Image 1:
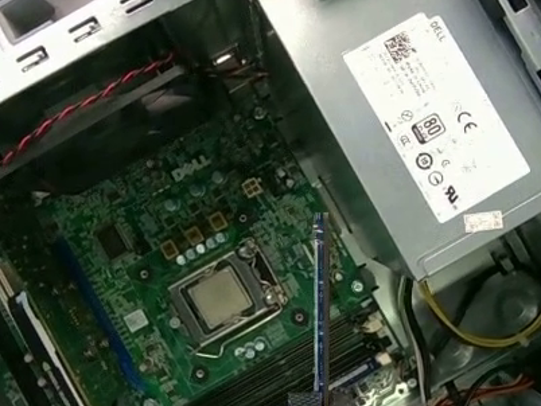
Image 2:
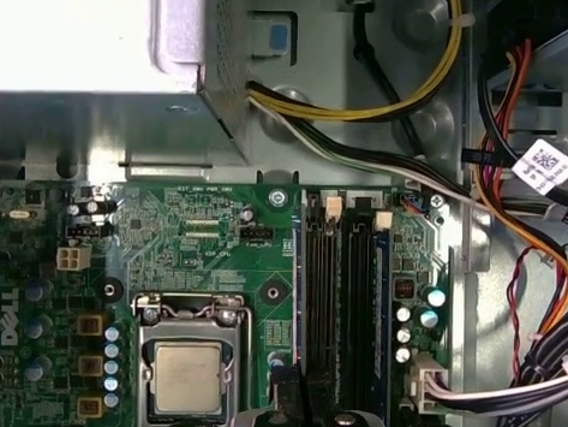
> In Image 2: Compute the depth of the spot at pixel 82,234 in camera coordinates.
207 mm
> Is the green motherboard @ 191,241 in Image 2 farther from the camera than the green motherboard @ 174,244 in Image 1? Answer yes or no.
no
